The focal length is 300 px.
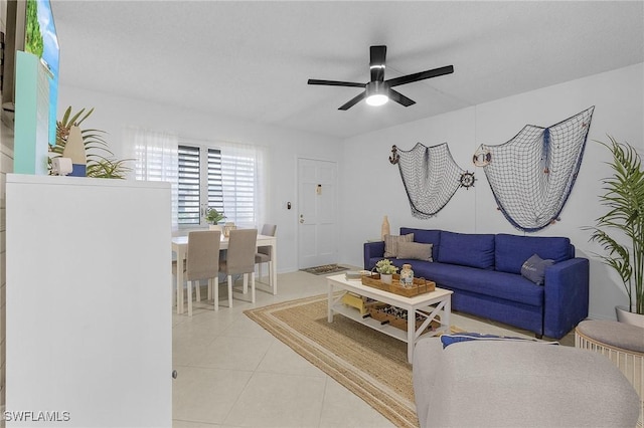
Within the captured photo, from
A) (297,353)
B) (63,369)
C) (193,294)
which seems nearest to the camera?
(63,369)

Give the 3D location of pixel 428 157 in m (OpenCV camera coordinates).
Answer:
(1.67, -0.89, 4.71)

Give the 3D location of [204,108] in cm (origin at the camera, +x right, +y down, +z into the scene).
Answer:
(-167, -151, 427)

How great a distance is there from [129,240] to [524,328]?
3.25 m

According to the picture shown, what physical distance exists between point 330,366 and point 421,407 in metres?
1.19

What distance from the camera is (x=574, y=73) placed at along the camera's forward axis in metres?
3.15

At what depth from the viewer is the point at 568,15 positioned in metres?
2.18

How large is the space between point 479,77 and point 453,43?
2.98 feet

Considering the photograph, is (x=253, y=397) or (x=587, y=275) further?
(x=587, y=275)

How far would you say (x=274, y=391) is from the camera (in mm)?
1952

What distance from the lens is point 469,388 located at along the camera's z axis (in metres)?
0.79

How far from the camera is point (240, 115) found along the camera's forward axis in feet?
15.1

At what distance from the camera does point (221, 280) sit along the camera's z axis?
15.3 feet

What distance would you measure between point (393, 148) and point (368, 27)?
3.04 meters

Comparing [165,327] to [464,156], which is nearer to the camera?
[165,327]

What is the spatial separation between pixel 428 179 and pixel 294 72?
268 centimetres

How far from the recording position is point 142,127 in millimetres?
3986

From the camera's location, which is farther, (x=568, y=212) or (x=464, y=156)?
(x=464, y=156)

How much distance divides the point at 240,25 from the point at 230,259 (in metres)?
2.41

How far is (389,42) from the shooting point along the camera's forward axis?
2529mm

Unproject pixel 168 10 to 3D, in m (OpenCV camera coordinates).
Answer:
(-1.10, -1.46, 2.15)

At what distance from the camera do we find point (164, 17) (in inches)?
88.0

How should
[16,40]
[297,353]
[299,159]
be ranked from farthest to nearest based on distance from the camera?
1. [299,159]
2. [297,353]
3. [16,40]
